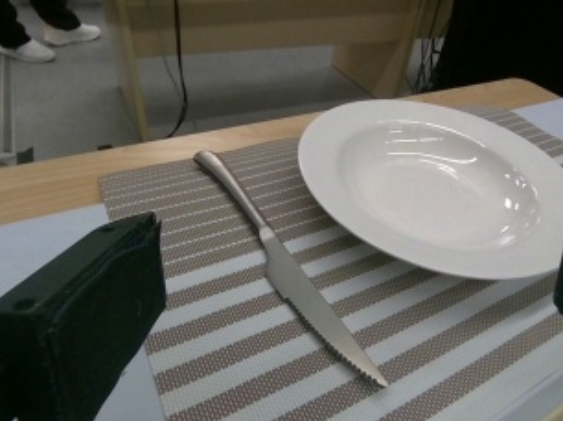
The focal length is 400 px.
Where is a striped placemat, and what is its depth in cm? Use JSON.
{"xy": [466, 339], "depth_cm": 23.2}
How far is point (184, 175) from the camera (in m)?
0.32
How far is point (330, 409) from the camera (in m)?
0.19
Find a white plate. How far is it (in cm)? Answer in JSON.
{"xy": [448, 192], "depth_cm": 32.8}
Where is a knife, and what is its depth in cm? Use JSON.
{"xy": [287, 278], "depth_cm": 24.4}
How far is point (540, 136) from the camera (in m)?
0.44
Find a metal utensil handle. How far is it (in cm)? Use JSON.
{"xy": [206, 159], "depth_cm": 32.4}
